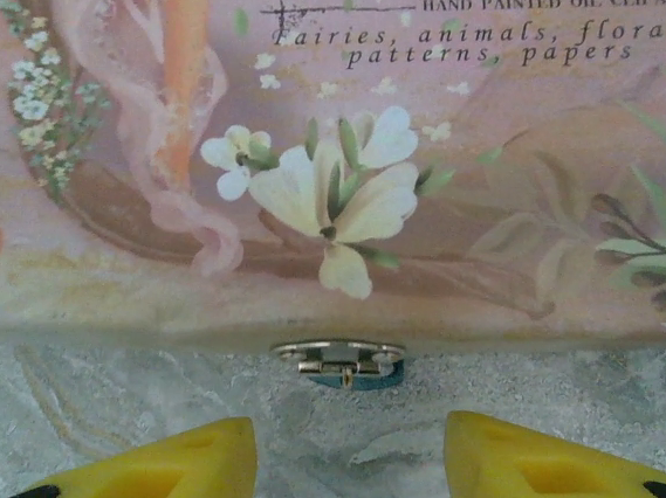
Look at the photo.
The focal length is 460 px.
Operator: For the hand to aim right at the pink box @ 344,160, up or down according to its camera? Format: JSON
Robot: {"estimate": "up"}
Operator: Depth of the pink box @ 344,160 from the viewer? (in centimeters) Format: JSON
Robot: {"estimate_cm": 7.5}
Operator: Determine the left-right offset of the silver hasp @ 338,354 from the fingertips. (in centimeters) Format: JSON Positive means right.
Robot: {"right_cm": -0.2}
